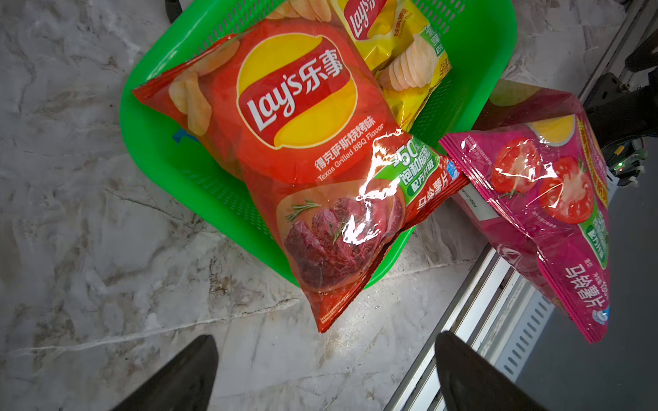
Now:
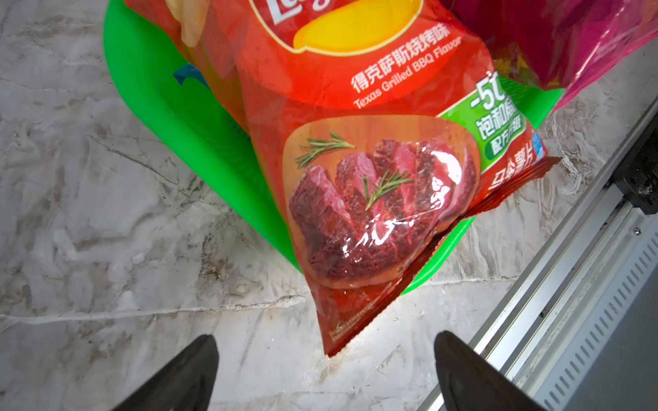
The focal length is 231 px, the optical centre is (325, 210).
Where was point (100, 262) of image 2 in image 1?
[126, 292]
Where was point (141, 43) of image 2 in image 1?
[147, 122]
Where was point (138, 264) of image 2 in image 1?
[158, 290]
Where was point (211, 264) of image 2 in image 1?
[218, 282]
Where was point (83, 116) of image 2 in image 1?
[97, 173]
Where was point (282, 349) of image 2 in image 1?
[285, 344]
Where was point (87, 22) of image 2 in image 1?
[90, 94]
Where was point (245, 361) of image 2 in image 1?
[255, 358]
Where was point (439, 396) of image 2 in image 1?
[420, 365]
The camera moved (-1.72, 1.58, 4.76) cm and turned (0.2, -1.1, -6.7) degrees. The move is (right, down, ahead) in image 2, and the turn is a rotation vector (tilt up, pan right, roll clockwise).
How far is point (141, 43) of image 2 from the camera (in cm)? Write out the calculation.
Same point in image 1: (147, 122)
Lens distortion: small, but non-square pixels can throw off triangulation
Depth by eye ≈ 14.7 cm
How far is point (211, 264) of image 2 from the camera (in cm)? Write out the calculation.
Same point in image 1: (218, 282)
Lens distortion: small
With the camera's turn undone = (218, 282) rotated by (-0.2, 1.1, 6.7) degrees = (216, 270)
Disparity in y = 270 − 264 = 6 px, too small to triangulate
Depth by eye ≈ 22.2 cm
